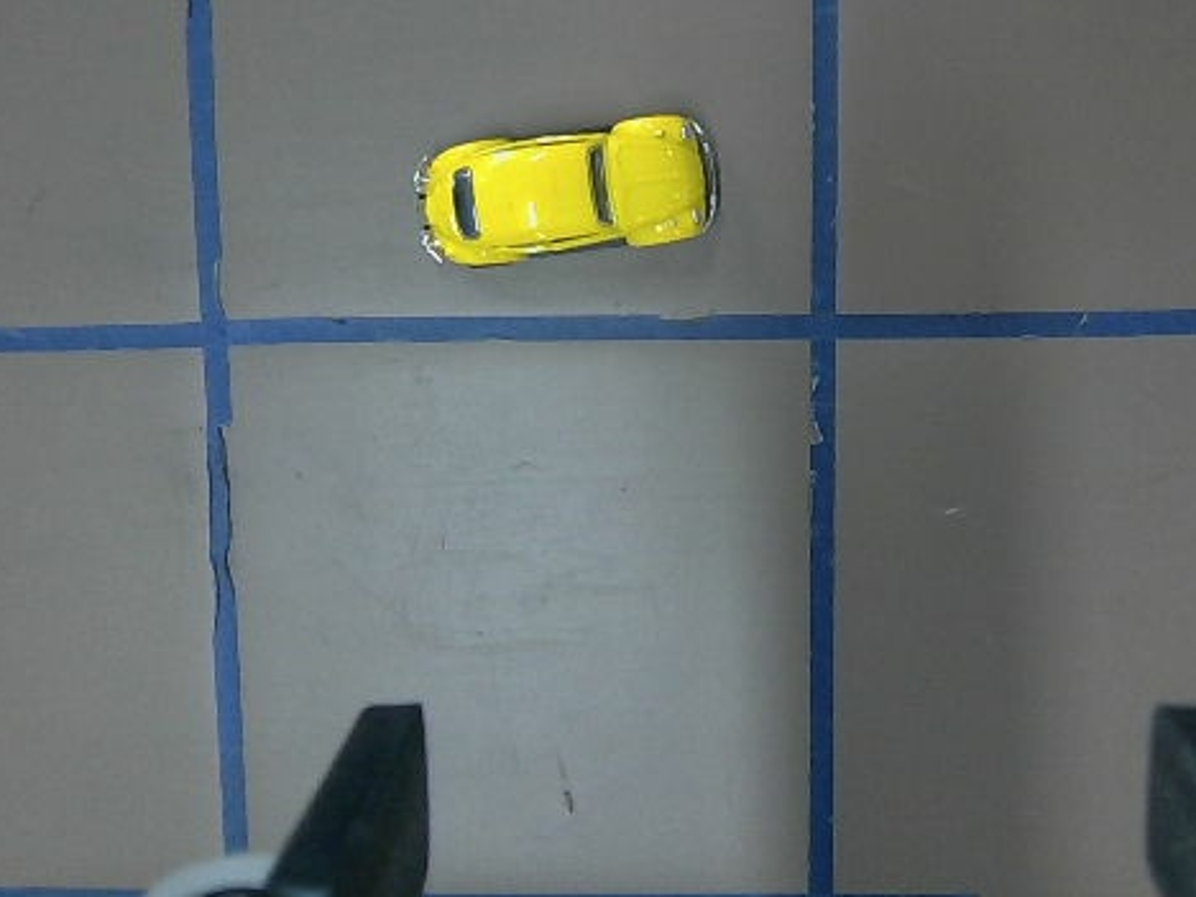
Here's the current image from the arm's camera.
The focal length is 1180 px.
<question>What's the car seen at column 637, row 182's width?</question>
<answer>Edge to edge, the car seen at column 637, row 182 spans 1.7 inches.</answer>
